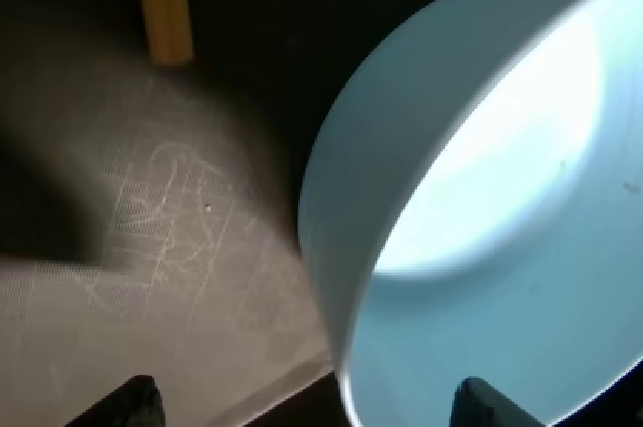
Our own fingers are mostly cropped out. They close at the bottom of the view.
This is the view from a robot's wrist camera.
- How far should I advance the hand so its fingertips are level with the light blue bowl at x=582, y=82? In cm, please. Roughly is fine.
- 6 centimeters.
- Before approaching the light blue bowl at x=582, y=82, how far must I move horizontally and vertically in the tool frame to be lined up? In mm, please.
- 74 millimeters right; 50 millimeters up.
